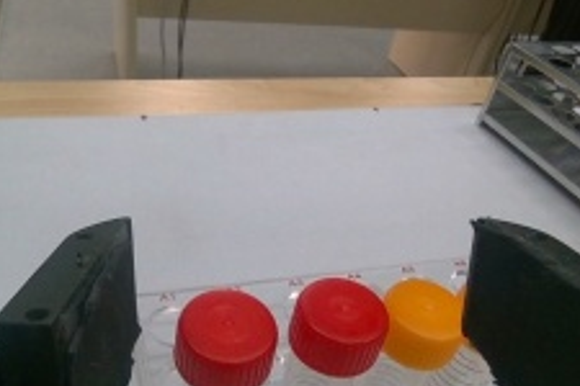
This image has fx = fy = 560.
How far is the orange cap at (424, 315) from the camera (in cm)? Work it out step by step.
Physical size ≈ 2.1 cm
Endpoints: (424, 281), (424, 369)
Size in the image = 369 - 281 = 88 px
Depth = focal length · physical size / size in the image = 560 · 2.1 / 88 = 13.4 cm
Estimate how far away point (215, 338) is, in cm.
11.1
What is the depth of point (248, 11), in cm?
154.4
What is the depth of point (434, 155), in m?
0.437
